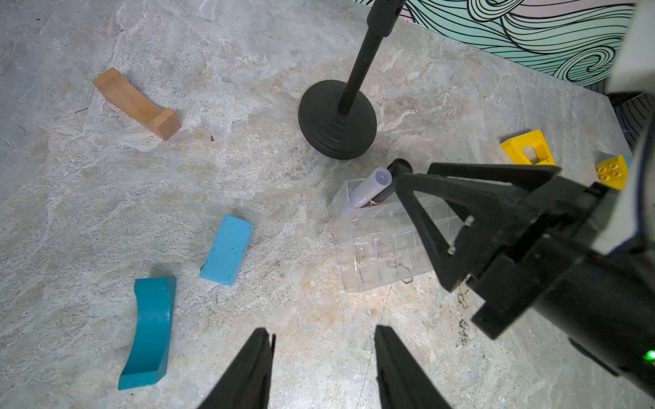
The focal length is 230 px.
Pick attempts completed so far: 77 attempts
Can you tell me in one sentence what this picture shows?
A robot arm with a black gripper is over a grey stone-patterned surface with colourful blocks, a black round-based stand and a clear plastic container holding a pale purple cylindrical item.

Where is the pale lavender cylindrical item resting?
In the clear plastic container

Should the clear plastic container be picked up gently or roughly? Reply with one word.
Gently

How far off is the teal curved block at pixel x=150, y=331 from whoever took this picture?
0.197 metres

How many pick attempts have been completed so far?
So far, 77 attempts have been completed.

